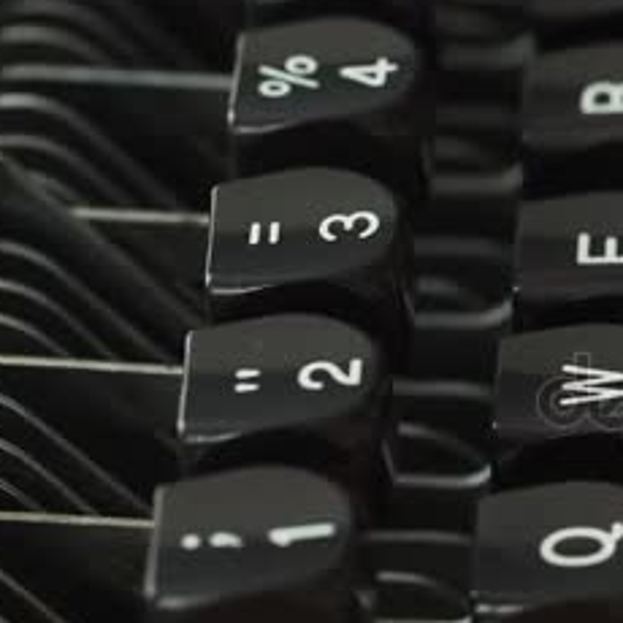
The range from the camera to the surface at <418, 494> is 32.6 centimetres.
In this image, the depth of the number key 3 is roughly 30.4 centimetres.
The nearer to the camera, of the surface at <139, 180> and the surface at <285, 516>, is the surface at <285, 516>.
